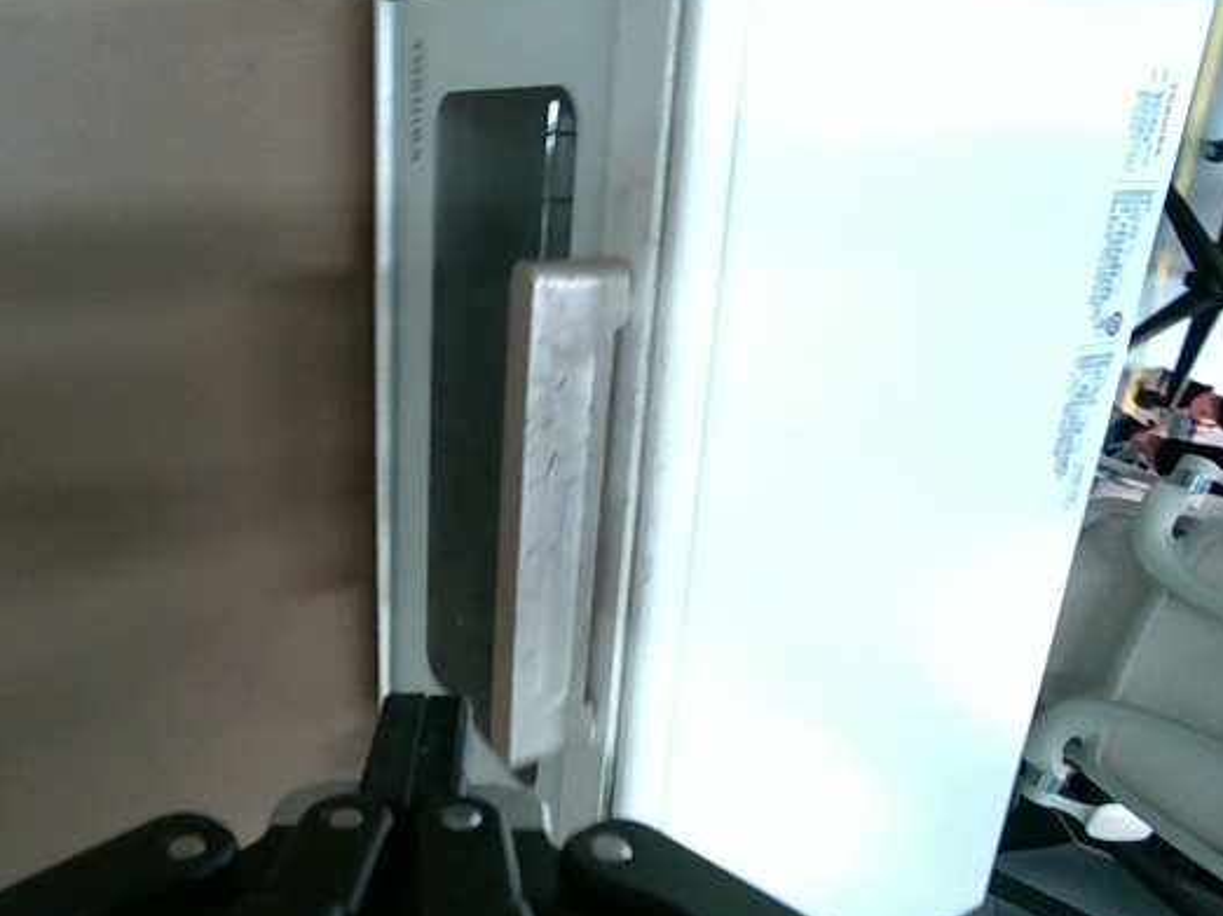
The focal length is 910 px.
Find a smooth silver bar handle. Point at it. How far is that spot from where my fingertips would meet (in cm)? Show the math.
Where the fingertips would meet: pixel (438, 731), depth: about 15.5 cm
Smooth silver bar handle: pixel (570, 303), depth: about 20.7 cm
Ahead = object depth - fingertip depth = 20.7 - 15.5 = 5.2 cm
Right of the fingertips: about 2.7 cm
Down from the fingertips: about -8.0 cm
Distance = sqrt(ahead^2 + right^2 + down^2) = sqrt(5.2^2 + 2.7^2 + (-8.0)^2) = 9.9 cm
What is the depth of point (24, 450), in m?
0.34
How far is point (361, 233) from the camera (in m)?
0.38
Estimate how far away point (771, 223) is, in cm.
21.1
